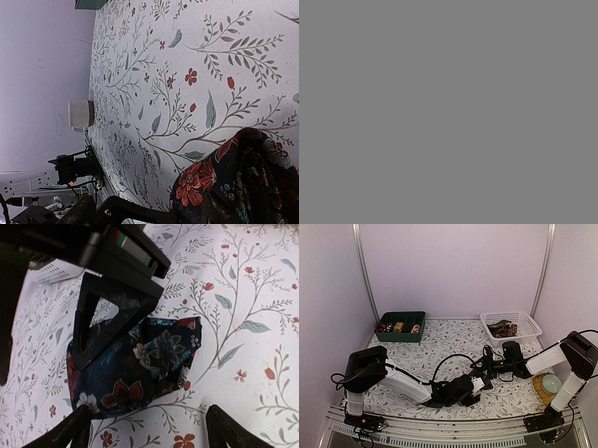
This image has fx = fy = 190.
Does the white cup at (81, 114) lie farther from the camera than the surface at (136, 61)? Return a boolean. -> true
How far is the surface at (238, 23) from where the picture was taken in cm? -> I'd estimate 11.9 cm.
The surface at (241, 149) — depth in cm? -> Close to 9.5 cm.
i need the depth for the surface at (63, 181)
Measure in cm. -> 49.4 cm from the camera.
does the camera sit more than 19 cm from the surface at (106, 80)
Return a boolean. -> true
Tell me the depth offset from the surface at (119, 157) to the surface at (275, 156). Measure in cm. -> Depth difference is -27.7 cm.
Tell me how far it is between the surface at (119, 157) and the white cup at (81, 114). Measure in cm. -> Around 27.2 cm.
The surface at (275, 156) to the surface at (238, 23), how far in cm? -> They're about 9.7 cm apart.
